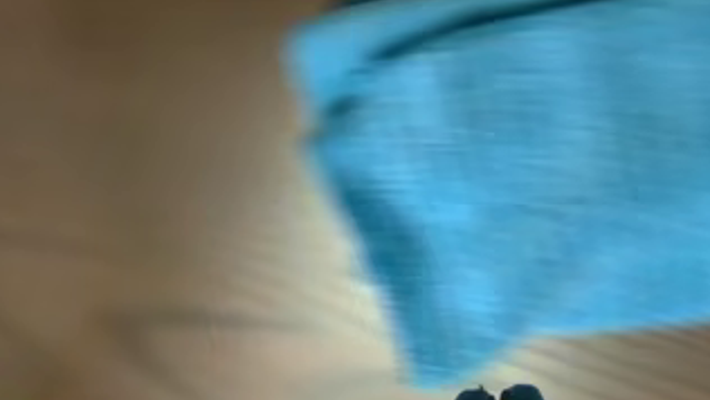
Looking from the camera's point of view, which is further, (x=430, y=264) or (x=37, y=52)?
(x=37, y=52)

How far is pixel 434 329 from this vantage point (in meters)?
0.267

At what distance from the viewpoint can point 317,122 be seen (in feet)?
0.851

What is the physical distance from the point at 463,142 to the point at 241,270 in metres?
0.132

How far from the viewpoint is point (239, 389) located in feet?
1.157

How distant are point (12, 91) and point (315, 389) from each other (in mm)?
183

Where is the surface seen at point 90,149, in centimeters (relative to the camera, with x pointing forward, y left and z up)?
(33.5, 11.0, 2.2)

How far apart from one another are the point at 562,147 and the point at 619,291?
0.170ft

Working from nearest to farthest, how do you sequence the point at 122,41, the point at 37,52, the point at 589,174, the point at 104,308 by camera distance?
the point at 589,174, the point at 122,41, the point at 37,52, the point at 104,308

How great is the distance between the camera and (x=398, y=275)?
26.5 centimetres

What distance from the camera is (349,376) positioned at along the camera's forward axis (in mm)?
322

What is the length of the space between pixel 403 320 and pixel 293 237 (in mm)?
62

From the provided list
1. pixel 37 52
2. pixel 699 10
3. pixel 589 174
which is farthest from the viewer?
pixel 37 52

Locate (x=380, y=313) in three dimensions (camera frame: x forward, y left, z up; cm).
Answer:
(30.2, -1.2, -4.6)

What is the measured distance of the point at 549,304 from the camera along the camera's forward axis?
0.242 metres

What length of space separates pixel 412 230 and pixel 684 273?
0.092 meters

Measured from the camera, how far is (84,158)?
1.110 feet

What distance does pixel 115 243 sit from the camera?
1.148 ft

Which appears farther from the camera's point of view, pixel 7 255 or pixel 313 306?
pixel 7 255

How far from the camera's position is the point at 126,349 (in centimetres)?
37.4

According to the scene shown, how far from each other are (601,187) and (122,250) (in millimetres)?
222

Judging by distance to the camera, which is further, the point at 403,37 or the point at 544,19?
the point at 403,37

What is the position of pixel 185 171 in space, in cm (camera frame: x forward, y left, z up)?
(31.8, 6.8, 1.2)
